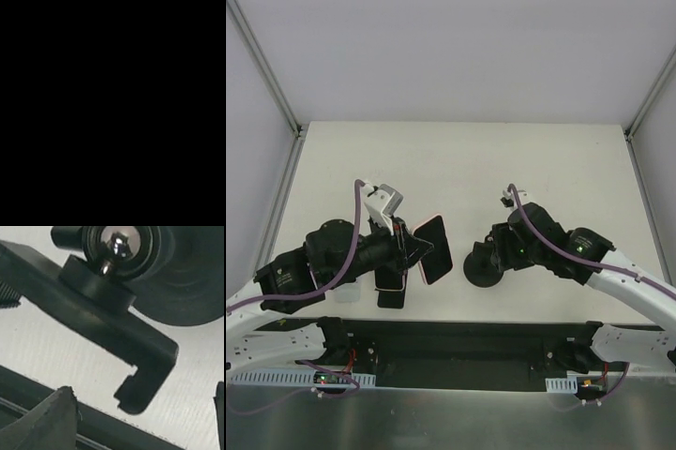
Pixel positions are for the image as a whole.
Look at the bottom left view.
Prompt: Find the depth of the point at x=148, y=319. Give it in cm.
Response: ~31.9 cm

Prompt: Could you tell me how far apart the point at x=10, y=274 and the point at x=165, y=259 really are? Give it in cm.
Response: ~5.4 cm

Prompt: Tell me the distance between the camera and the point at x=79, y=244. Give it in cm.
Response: ~15.9 cm

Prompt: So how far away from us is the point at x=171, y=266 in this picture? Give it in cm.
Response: ~29.4 cm

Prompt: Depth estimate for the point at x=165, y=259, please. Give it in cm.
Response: ~14.8 cm

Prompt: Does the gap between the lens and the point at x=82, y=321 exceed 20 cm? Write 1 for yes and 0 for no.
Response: 0

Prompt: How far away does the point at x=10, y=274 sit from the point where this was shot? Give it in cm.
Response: ~13.6 cm

